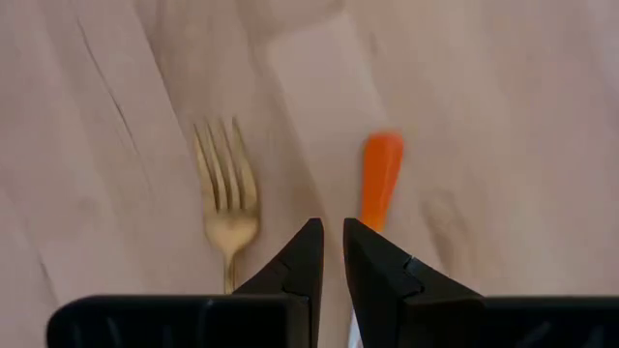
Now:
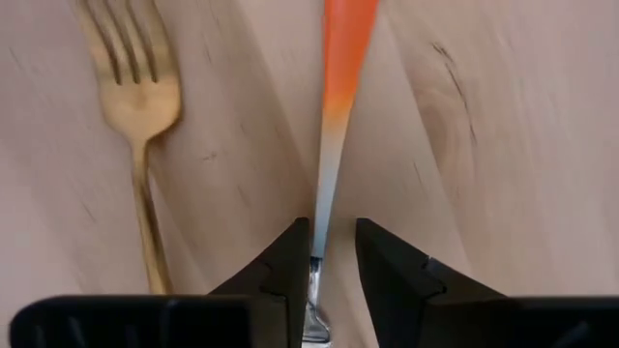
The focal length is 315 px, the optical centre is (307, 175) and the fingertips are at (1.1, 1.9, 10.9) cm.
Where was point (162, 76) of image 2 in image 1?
[247, 206]
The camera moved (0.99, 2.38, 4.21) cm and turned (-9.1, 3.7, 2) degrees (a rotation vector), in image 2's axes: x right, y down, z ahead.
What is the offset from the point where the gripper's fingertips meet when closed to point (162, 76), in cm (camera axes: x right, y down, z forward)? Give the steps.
Same point in image 1: (247, 206)
Lens distortion: small
With the camera's turn undone = (247, 206) rotated by (9.1, -3.7, -2) degrees = (226, 158)
Shift in y = 158 - 76 = 82 px
Pixels from centre = 158 - 175 = -17 px
Depth = (focal length * move down - pixels from centre * move ahead) / shift = (315 * 2.38 - (-17) * 4.21) / 82 = (749.7 - (-71.57)) / 82 = 821.27 / 82 = 10.0 cm
Right of the camera = (x - centre x) * depth / focal length = (162 - 307) * 10.0 / 315 = -4.6 cm
Down from the camera = (y - centre y) * depth / focal length = (76 - 175) * 10.0 / 315 = -3.1 cm
Offset = (right, down, depth) - fingertips = (-4.6, -3.1, 10.0) - (1.1, 1.9, 10.9) = (-5.7, -5.0, -0.9) cm
Between the fingers? no
